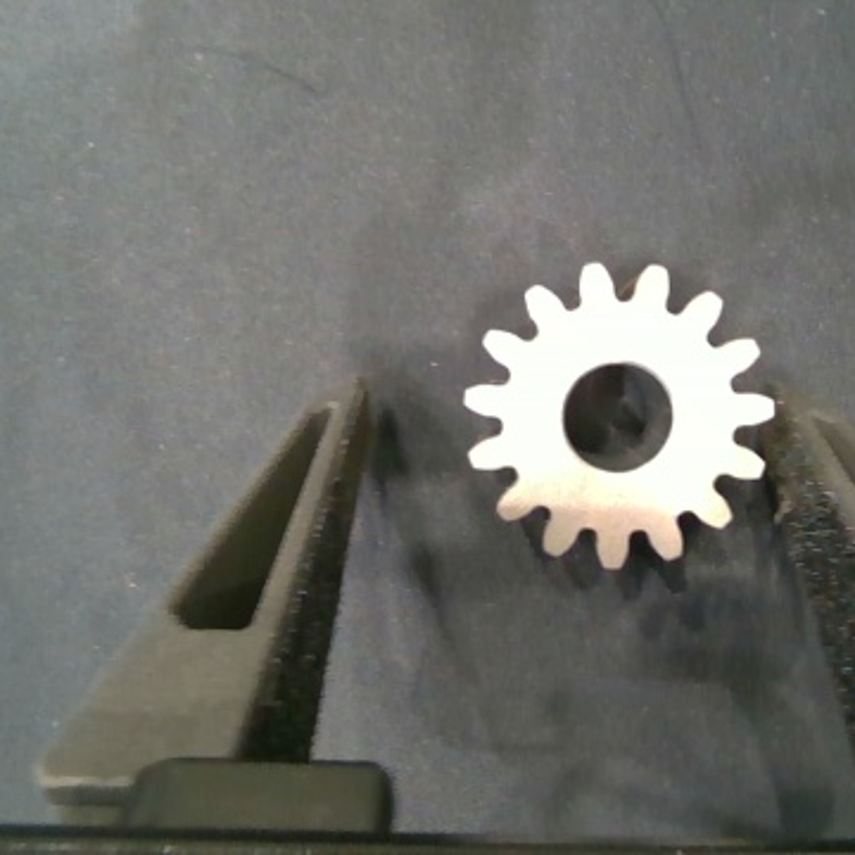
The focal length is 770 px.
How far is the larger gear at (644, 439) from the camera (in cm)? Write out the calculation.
Actual size ~ 3.8 cm
Opposite edges: (536, 337), (728, 518)
Apparent size = sqrt((728 - 536)**2 + (518 - 337)**2) = 264 px
Depth = focal length * actual size / apparent size = 770 * 3.8 / 264 = 11.1 cm
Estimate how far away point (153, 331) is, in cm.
13.1
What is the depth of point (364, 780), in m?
0.06
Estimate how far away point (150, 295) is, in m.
0.13
